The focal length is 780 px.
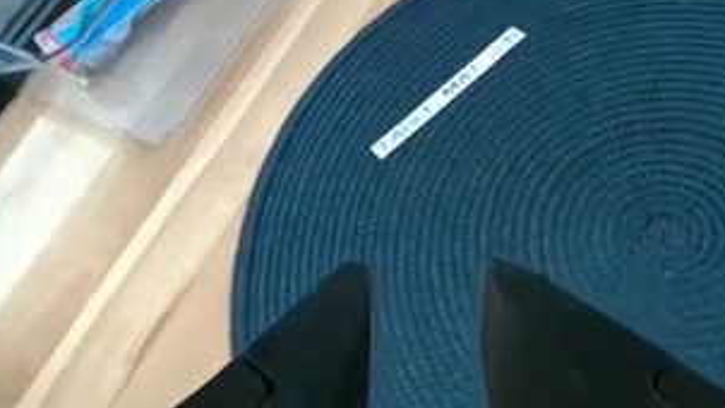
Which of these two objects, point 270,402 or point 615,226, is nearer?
point 270,402

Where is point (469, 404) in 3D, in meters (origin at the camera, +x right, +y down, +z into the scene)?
(0.041, 0.077, 0.310)

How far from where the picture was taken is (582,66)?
37.1cm

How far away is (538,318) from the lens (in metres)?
0.087

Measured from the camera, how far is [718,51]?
0.356 m

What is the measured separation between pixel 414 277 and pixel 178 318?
0.367 feet

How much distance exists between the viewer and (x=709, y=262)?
1.025ft

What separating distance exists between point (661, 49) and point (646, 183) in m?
0.072

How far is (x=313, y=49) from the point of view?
42.2 cm

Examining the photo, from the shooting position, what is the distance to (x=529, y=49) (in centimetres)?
38.3

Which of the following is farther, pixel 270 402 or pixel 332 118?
pixel 332 118

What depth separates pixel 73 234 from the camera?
40.3 cm

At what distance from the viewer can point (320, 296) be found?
90 millimetres

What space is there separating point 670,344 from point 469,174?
0.363 feet

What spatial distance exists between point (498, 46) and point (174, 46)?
0.597 feet

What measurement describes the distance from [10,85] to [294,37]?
18.7 cm

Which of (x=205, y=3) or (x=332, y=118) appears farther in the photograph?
(x=205, y=3)

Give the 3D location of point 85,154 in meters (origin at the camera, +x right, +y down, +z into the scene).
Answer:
(-0.156, -0.028, 0.429)

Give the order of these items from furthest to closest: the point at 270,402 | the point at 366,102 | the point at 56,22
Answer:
the point at 56,22 > the point at 366,102 > the point at 270,402

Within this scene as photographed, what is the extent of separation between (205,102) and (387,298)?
6.38 inches

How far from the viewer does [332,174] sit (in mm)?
378

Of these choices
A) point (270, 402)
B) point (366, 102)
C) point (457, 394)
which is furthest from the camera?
point (366, 102)

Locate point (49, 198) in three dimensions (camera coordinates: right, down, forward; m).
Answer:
(-0.173, -0.004, 0.419)
